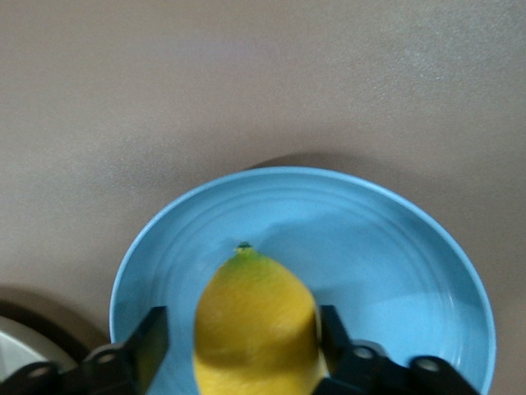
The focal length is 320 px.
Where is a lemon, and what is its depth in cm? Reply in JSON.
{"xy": [256, 317], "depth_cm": 14.2}
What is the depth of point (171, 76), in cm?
17.0
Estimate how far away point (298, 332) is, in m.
0.143
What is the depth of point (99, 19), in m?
0.169
